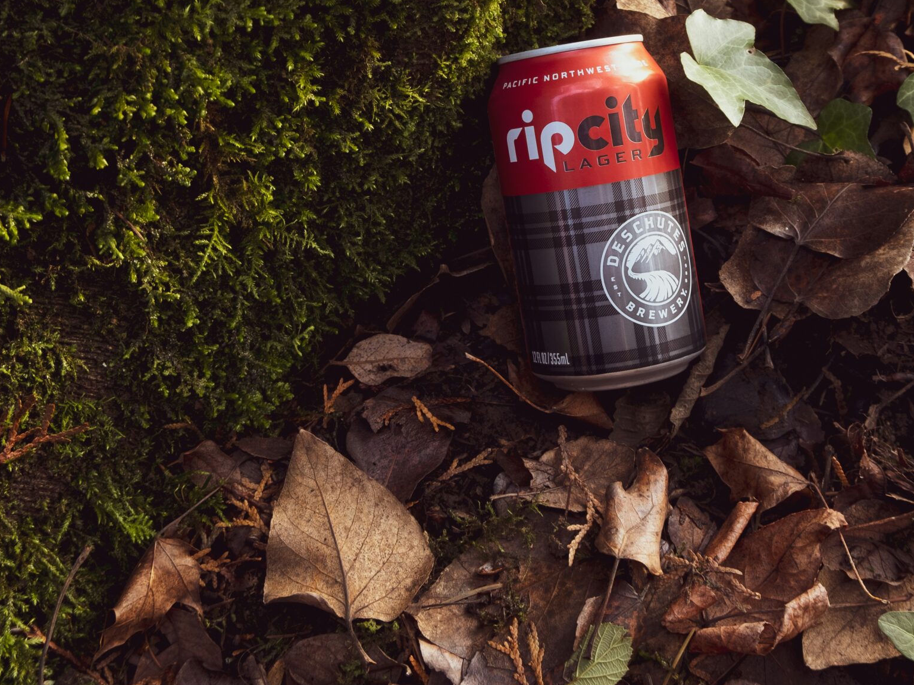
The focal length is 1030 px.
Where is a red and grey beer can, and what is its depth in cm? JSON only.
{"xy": [595, 214], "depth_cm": 34.7}
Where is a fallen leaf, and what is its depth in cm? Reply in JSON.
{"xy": [342, 540], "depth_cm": 31.9}
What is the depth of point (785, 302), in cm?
36.5
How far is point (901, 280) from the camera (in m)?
0.360
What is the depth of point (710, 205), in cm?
38.9
